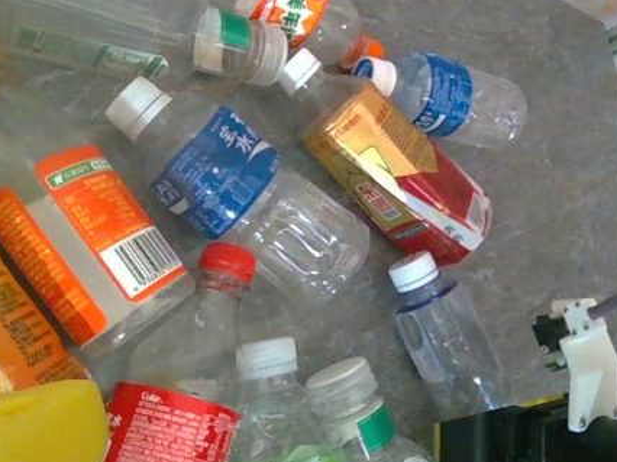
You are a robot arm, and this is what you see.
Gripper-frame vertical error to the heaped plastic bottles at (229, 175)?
Down by 5.4 centimetres
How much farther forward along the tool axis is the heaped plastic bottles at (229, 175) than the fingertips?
19.9 centimetres
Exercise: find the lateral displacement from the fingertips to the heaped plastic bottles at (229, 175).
Left by 8.0 centimetres
